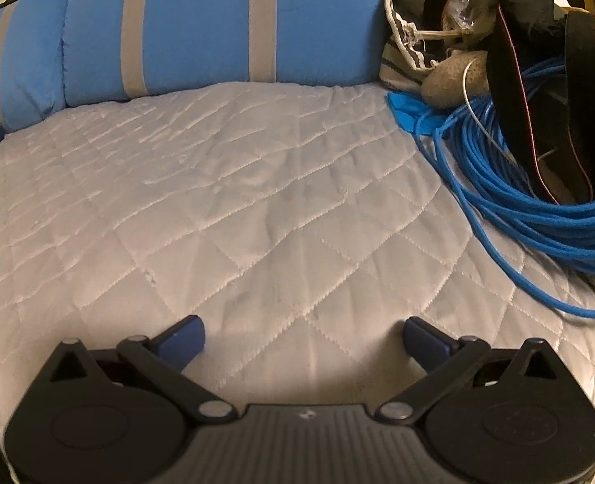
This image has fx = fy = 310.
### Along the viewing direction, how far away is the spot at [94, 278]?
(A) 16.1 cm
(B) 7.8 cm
A

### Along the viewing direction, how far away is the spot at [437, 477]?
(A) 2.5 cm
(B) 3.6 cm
B

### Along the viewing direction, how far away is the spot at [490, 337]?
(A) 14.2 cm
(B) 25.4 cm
A

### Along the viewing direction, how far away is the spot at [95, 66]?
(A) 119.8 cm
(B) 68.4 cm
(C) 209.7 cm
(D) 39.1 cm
D

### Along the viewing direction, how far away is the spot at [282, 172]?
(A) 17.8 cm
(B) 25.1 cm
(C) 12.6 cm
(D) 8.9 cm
B

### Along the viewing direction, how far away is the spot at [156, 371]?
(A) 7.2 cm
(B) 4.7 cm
A

